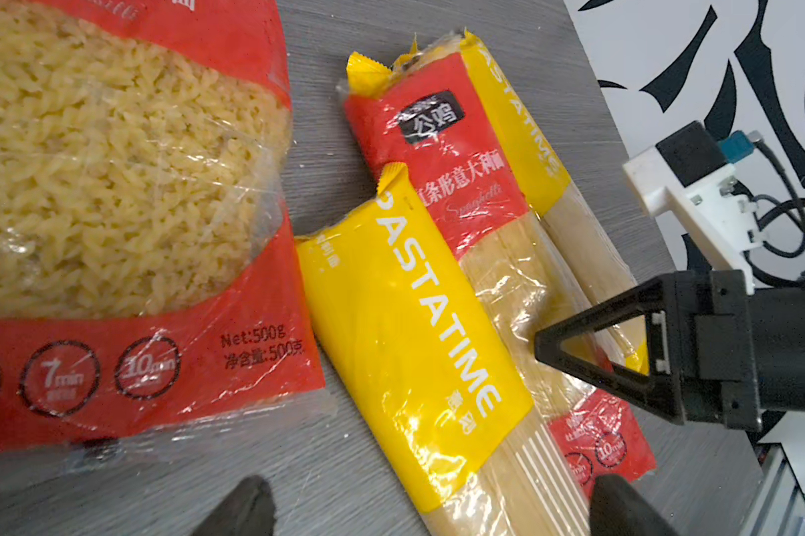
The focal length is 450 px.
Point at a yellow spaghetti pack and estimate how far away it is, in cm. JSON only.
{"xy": [414, 346], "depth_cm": 23.2}
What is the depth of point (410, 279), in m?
0.236
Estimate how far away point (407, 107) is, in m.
0.265
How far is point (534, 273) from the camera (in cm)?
28.9
